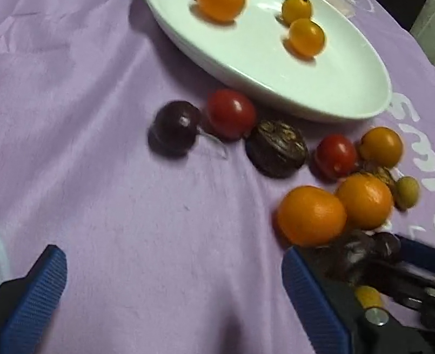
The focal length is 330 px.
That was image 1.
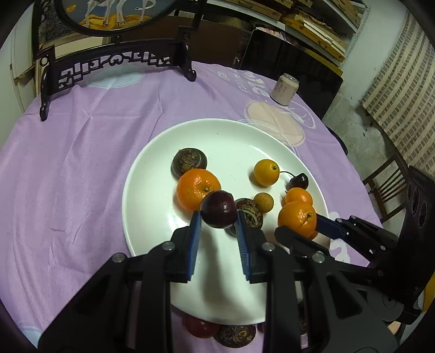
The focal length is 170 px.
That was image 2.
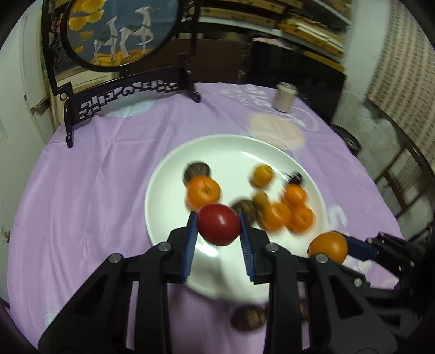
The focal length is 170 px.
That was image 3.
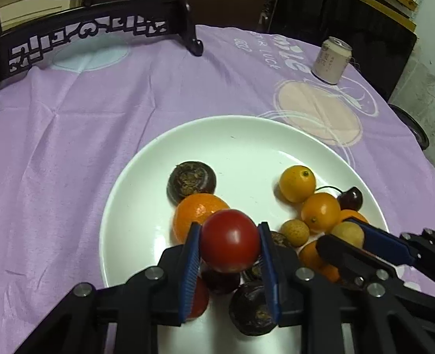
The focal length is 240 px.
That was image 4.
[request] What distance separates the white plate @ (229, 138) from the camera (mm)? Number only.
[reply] 242
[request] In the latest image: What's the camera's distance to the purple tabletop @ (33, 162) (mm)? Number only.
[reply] 192
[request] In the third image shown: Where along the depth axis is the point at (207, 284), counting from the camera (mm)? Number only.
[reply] 145
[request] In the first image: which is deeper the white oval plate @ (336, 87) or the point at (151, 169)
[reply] white oval plate @ (336, 87)
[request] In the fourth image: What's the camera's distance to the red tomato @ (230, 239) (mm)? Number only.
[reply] 104
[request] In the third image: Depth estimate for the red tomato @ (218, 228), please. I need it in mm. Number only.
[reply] 101
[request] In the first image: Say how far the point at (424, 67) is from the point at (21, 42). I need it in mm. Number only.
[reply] 567
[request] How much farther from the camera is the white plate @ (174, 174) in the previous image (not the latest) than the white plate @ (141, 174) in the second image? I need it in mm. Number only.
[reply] 81
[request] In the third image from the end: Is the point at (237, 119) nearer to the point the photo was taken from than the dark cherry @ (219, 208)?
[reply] No.
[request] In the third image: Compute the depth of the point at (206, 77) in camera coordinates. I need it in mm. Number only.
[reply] 1001
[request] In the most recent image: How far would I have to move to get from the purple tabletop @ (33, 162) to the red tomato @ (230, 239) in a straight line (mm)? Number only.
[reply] 218
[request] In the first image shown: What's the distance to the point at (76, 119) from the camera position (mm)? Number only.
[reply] 171
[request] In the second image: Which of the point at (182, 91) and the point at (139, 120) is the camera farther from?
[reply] point at (182, 91)
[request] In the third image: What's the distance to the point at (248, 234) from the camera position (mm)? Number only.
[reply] 91
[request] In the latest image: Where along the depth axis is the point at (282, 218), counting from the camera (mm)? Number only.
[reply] 214
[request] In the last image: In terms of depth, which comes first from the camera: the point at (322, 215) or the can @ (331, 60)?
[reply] point at (322, 215)
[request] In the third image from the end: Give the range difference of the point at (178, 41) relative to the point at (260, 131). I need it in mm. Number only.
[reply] 72
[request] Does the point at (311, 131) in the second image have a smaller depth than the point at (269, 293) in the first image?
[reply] No.
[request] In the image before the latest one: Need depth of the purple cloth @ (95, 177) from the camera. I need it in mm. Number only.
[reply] 231
